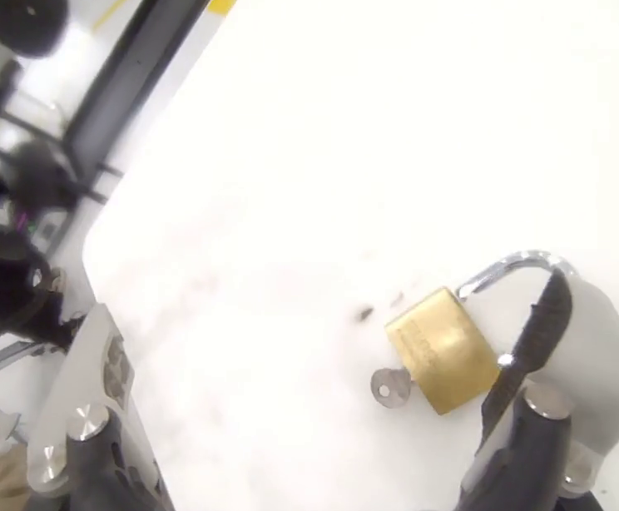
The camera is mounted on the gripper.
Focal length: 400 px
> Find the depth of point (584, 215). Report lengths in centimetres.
The depth is 16.2 cm.
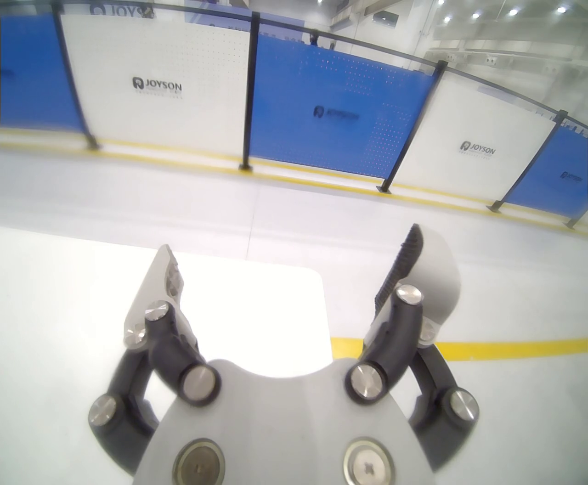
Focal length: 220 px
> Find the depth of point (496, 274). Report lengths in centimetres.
The depth is 151.1 cm.
